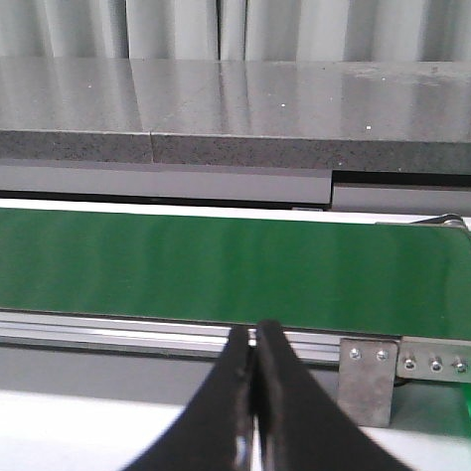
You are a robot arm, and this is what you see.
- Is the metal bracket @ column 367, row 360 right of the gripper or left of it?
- right
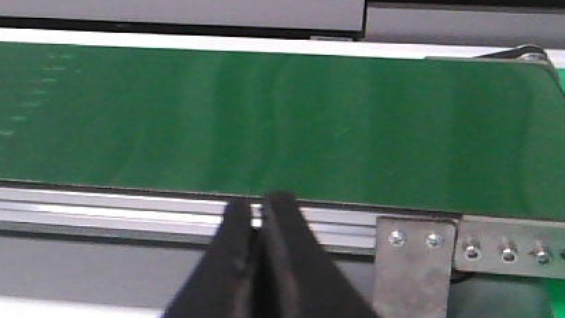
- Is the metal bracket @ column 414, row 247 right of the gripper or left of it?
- right
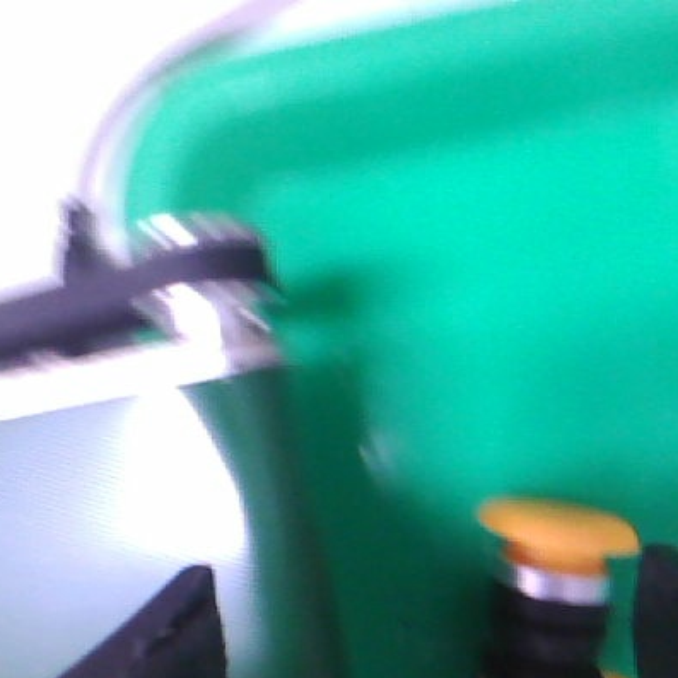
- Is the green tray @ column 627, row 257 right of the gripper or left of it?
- right
